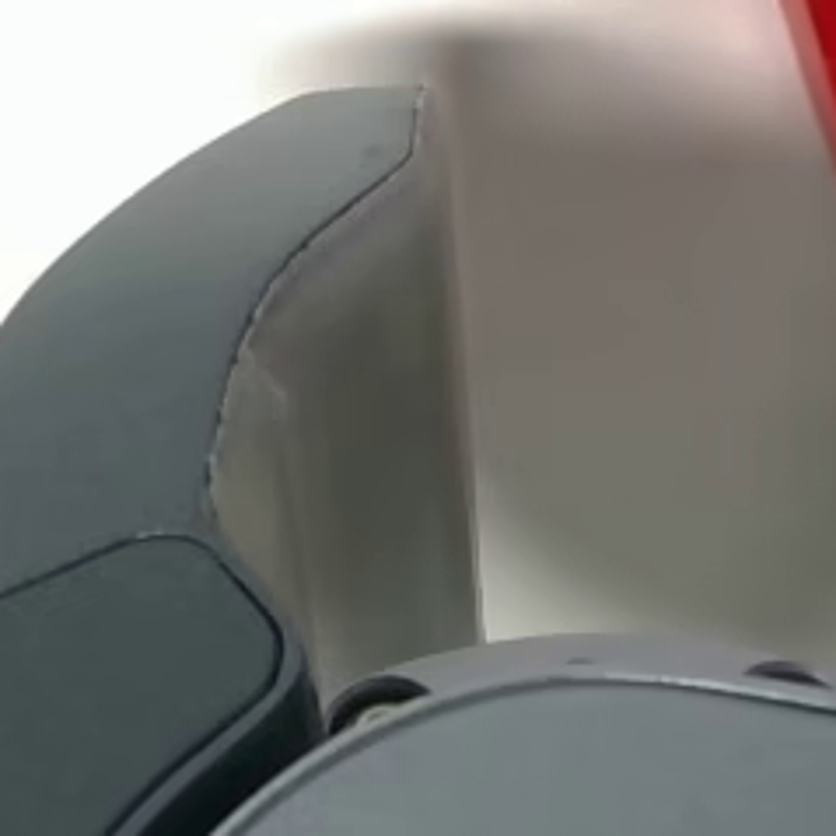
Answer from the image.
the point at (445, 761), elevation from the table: 11.5 centimeters
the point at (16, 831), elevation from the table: 11.5 centimeters
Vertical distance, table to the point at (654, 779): 11.6 centimeters
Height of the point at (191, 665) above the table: 10.7 centimeters
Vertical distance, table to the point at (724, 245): 0.0 centimeters
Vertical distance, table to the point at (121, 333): 8.1 centimeters
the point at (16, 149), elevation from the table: 0.0 centimeters
